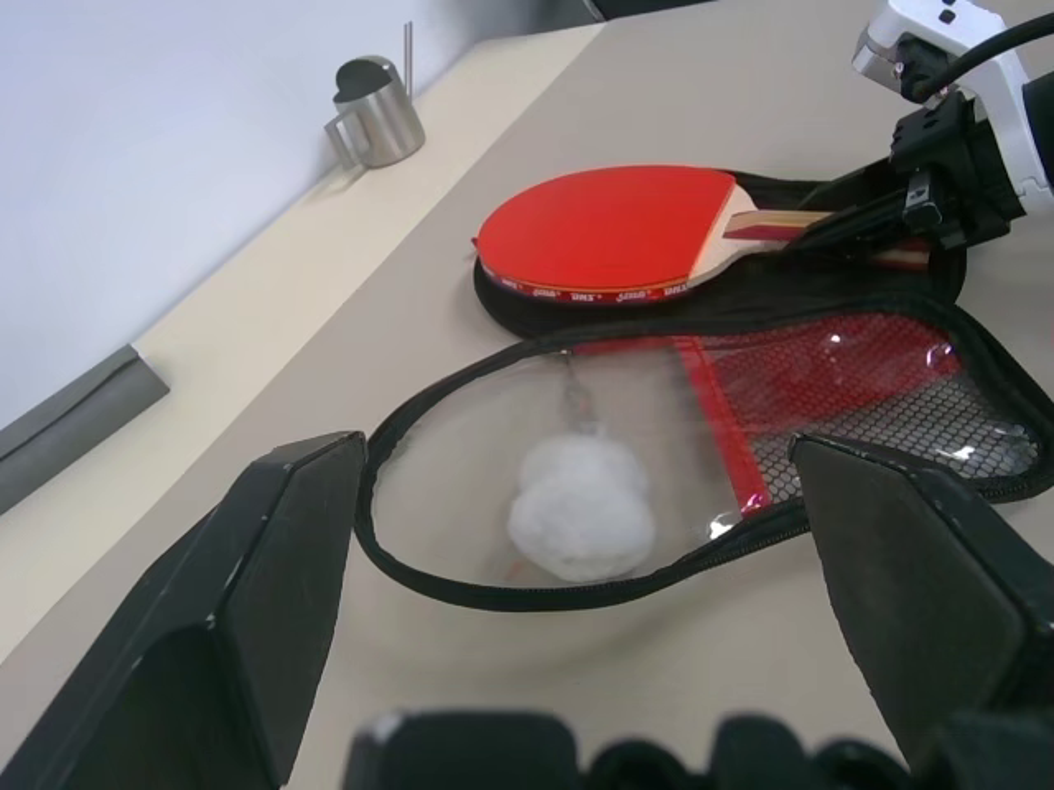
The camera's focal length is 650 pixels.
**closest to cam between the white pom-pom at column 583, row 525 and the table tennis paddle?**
white pom-pom

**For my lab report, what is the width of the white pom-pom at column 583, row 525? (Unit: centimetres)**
5.1

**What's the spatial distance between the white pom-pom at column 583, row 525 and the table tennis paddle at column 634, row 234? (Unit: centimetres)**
20.2

